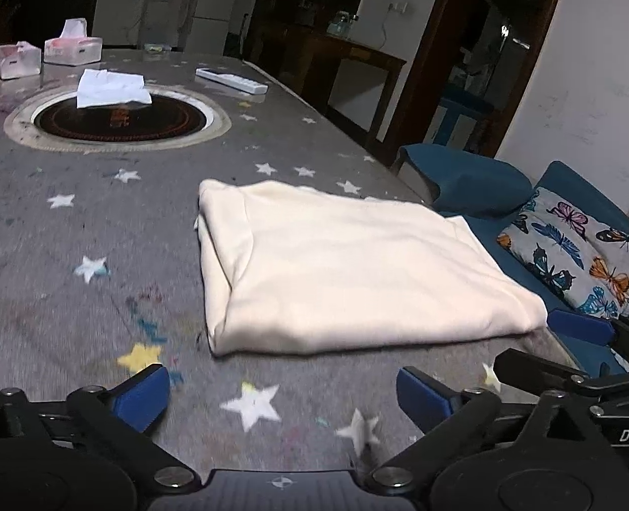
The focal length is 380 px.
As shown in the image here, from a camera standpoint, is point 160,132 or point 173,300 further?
point 160,132

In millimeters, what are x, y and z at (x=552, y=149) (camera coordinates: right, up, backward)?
(1163, 526, -1506)

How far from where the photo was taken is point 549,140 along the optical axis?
1.515 meters

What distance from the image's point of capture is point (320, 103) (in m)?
3.145

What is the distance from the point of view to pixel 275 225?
0.844 feet

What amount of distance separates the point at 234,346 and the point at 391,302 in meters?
0.098

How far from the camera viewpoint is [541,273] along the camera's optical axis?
3.720 ft

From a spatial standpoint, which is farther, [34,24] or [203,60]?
[34,24]

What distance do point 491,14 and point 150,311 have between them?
3956 mm

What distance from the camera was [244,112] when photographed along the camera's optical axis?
1.753ft

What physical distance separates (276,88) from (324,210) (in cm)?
55.8

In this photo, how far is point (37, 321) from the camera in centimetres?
15.7

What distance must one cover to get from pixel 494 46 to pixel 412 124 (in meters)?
1.750

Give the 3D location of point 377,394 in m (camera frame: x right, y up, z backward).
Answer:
(0.036, -0.076, -0.195)

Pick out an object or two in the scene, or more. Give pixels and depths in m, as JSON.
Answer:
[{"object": "round black hotplate", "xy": [120, 117], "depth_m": 0.415}, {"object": "remote", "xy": [231, 79], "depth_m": 0.641}, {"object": "small folded white cloth", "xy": [110, 87], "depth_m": 0.487}, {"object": "grey star-patterned table", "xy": [55, 276], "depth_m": 0.184}, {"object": "cream garment", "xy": [357, 271], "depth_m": 0.240}]

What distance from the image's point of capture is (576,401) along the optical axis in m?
0.076

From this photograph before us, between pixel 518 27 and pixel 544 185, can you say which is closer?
pixel 544 185

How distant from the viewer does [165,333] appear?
7.20 inches
